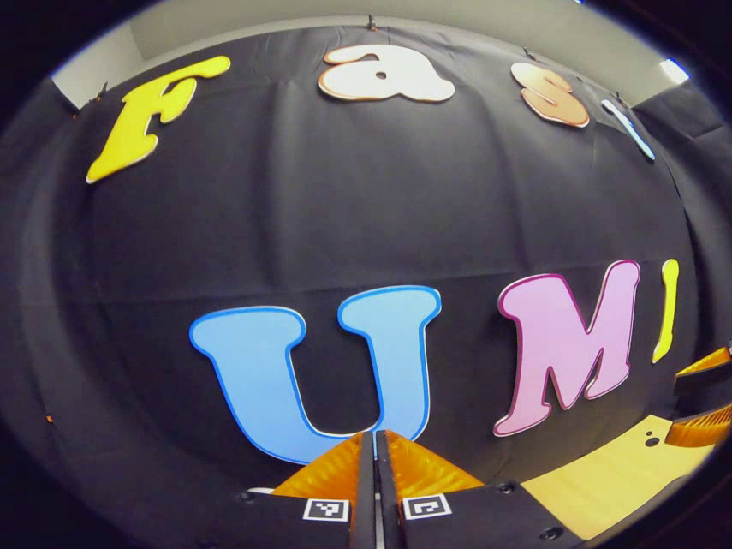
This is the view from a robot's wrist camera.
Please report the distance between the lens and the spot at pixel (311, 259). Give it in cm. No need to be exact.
34

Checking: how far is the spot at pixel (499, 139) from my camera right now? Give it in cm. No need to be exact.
37

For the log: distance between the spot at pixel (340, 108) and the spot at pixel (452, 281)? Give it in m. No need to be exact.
0.35

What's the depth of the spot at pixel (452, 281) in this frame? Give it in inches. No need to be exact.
14

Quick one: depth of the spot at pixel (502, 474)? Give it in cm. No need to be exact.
36

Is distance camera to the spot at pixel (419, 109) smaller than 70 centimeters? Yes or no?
Yes

